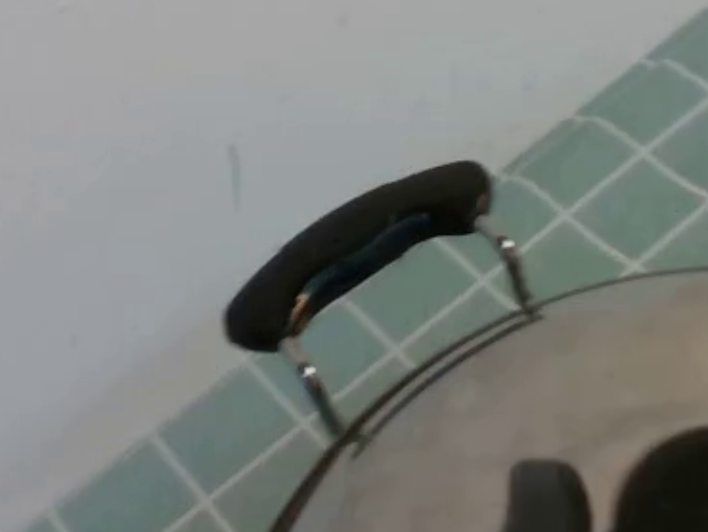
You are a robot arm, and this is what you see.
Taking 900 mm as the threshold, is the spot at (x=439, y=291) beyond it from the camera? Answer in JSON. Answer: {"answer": false}
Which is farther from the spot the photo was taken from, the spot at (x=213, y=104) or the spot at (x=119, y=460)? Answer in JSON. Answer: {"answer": "spot at (x=119, y=460)"}
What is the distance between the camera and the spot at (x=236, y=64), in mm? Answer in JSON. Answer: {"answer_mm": 420}
